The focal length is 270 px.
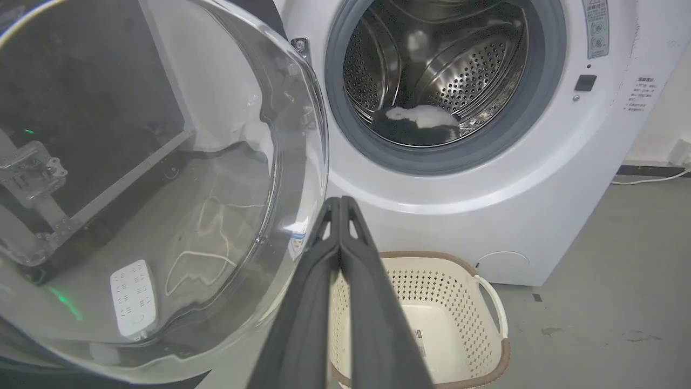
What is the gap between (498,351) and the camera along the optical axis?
399 mm

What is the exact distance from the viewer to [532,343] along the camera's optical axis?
21.11 inches

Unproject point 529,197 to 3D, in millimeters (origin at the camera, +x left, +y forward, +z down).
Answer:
(-331, 462, 16)

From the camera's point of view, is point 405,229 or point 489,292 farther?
point 405,229

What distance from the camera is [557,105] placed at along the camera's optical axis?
15.14 inches

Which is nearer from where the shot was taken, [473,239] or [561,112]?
[561,112]

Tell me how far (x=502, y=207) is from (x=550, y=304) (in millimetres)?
322

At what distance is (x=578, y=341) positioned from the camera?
52.9cm

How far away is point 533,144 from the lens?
0.425 m

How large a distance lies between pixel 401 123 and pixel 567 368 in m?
0.597

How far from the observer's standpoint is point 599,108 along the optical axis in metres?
0.369

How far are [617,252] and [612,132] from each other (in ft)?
1.780

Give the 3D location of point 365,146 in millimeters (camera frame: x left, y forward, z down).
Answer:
(-40, 482, -76)

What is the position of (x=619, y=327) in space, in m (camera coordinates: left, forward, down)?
(-0.603, 0.538, 0.303)

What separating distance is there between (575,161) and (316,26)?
1.485ft

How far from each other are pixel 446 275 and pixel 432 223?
0.119 metres

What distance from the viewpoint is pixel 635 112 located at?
350 mm

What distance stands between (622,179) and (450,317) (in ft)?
3.042

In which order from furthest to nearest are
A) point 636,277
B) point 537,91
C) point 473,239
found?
point 636,277 > point 473,239 > point 537,91

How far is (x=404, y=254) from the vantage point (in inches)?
21.90

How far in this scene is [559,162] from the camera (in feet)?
1.381

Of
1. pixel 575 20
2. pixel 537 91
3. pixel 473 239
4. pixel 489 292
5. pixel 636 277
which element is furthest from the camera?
pixel 636 277
